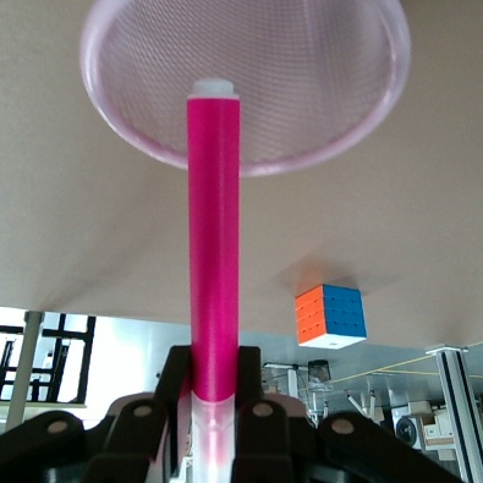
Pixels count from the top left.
> Someone named the side of the pink marker at pixel (213, 228) that the colour cube at pixel (328, 316) is on and got it wrong. Which side did they name, right or left?
[a] right
[b] left
[b] left
> If the image is rotated 180 degrees, which side of the colour cube at pixel (328, 316) does the pink marker at pixel (213, 228) end up on: right or left?
[a] left
[b] right
[b] right
